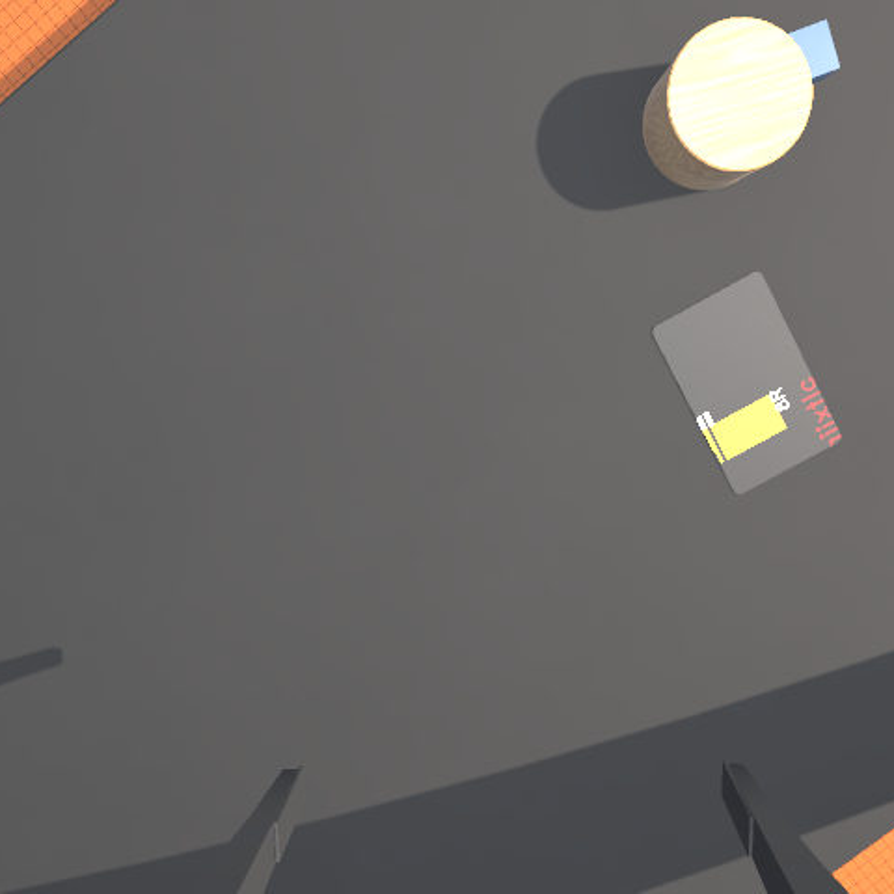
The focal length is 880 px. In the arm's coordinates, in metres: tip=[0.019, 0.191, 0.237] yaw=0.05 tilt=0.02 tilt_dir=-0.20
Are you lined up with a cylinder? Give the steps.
Cylinder: at (727, 105)
Spot straight below the gripper: (498, 500)
Offset right in the picture ≈ 0.084 m
Offset up in the picture ≈ 0.159 m
Picture right, in the arm's axes = (cos(yaw), sin(yaw)) = (cos(0.05), sin(0.05)) = (0.999, 0.050)
Picture up, in the arm's axes = (-sin(yaw), cos(yaw)) = (-0.050, 0.999)
Move = offset right · picture right + offset up · picture up = 0.084 · (0.999, 0.050) + 0.159 · (-0.050, 0.999) = (0.076, 0.163) m
Goal = tip + move = (0.019, 0.191) + (0.076, 0.163) = (0.095, 0.354) m
Distance to move = √(0.076² + 0.163²) = 0.180 m
Lined up (within 0.02 m)? 0.180 ≥ 0.02, so no
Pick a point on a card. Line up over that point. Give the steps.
Card: at (747, 382)
Spot straight below the gripper: (498, 500)
Offset right in the picture ≈ 0.111 m
Offset up in the picture ≈ 0.053 m
Picture right, in the arm's axes = (cos(yaw), sin(yaw)) = (cos(0.05), sin(0.05)) = (0.999, 0.050)
Picture up, in the arm's axes = (-sin(yaw), cos(yaw)) = (-0.050, 0.999)
Move = offset right · picture right + offset up · picture up = 0.111 · (0.999, 0.050) + 0.053 · (-0.050, 0.999) = (0.108, 0.058) m
Goal = tip + move = (0.019, 0.191) + (0.108, 0.058) = (0.127, 0.249) m
Distance to move = √(0.108² + 0.058²) = 0.123 m
Lined up before the move (within 0.02 m)? 0.123 ≥ 0.02, so no
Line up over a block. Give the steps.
Block: at (816, 49)
Spot straight below the gripper: (498, 500)
Offset right in the picture ≈ 0.129 m
Offset up in the picture ≈ 0.188 m
Picture right, in the arm's axes = (cos(yaw), sin(yaw)) = (cos(0.05), sin(0.05)) = (0.999, 0.050)
Picture up, in the arm's axes = (-sin(yaw), cos(yaw)) = (-0.050, 0.999)
Move = offset right · picture right + offset up · picture up = 0.129 · (0.999, 0.050) + 0.188 · (-0.050, 0.999) = (0.119, 0.194) m
Goal = tip + move = (0.019, 0.191) + (0.119, 0.194) = (0.138, 0.385) m
Distance to move = √(0.119² + 0.194²) = 0.228 m
Lined up before the move (within 0.02 m)? 0.228 ≥ 0.02, so no
